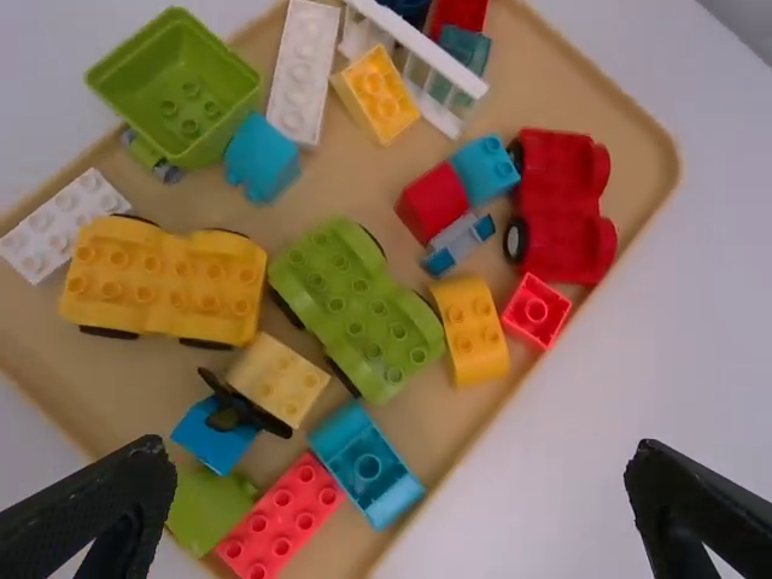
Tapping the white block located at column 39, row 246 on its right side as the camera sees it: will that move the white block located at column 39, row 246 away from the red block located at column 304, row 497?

yes

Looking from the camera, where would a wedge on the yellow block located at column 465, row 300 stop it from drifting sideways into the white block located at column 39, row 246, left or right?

left

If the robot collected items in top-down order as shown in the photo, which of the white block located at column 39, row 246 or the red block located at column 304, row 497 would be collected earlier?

the white block

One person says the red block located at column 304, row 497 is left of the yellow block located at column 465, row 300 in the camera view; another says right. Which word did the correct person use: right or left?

left

